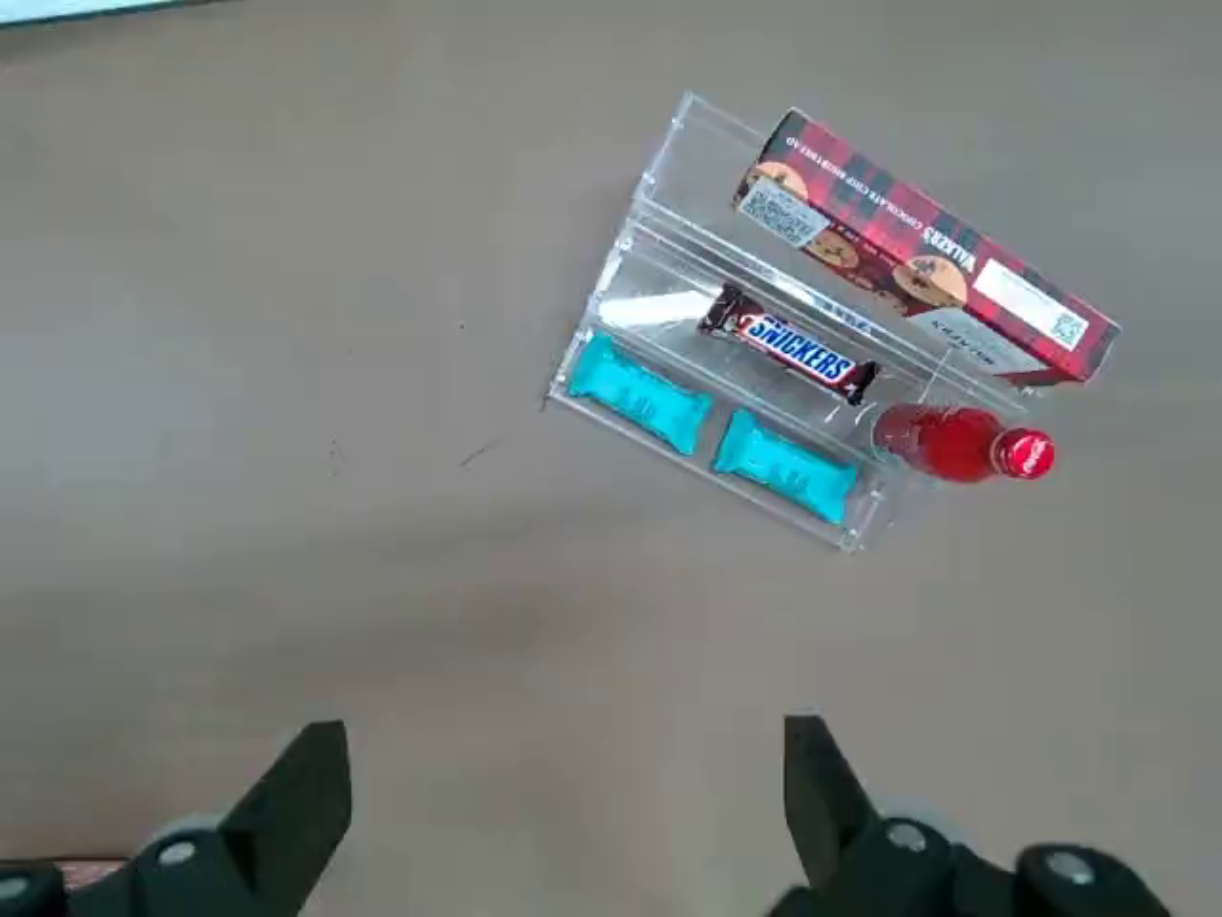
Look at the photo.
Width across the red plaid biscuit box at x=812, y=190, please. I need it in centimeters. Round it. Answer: 7 centimeters
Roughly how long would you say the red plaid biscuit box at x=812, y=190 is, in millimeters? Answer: 238 millimeters
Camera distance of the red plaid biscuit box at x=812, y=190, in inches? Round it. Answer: 17 inches
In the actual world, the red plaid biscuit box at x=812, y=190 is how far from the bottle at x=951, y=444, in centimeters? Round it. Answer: 19 centimeters
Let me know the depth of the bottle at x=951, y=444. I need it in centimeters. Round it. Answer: 48 centimeters
